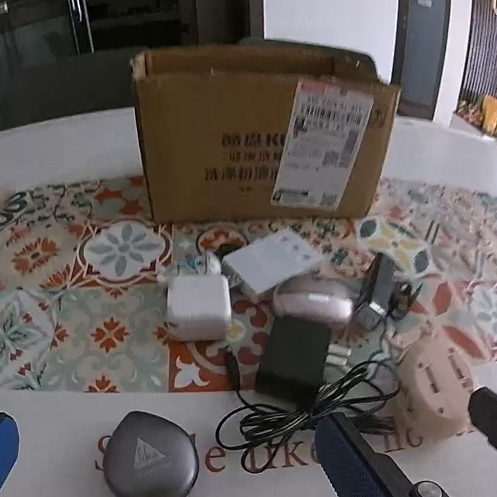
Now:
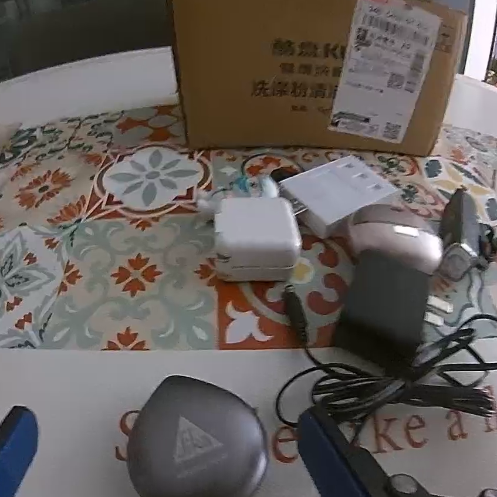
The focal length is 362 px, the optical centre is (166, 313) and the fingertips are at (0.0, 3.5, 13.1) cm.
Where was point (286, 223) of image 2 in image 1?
[222, 297]
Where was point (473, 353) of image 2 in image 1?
[373, 387]
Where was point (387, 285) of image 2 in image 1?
[295, 344]
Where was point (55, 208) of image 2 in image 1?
[45, 275]
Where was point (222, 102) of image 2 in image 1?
[180, 187]
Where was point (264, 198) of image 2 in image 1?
[207, 274]
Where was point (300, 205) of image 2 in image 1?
[237, 278]
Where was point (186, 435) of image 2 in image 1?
[141, 450]
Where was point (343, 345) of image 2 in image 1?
[262, 390]
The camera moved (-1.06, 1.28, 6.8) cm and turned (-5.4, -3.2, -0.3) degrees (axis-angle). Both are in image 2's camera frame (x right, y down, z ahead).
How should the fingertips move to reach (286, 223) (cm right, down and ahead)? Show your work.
Same point in image 1: (222, 297)
Lens distortion: too large to triangulate
Depth by eye ≈ 17.8 cm
Right of the camera ≈ 6.3 cm
Down from the camera ≈ -4.7 cm
Offset = (right, down, depth) - fingertips = (6.3, -4.7, 17.8) - (0.0, 3.5, 13.1) = (6.3, -8.2, 4.7) cm
Between the fingers? no
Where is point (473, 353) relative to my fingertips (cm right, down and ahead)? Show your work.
Same point in image 1: (373, 387)
Lens distortion: too large to triangulate
Depth by eye ≈ 14.7 cm
Right of the camera ≈ 17.1 cm
Down from the camera ≈ 2.2 cm
Offset = (right, down, depth) - fingertips = (17.1, 2.2, 14.7) - (0.0, 3.5, 13.1) = (17.1, -1.3, 1.6) cm
Between the fingers? no
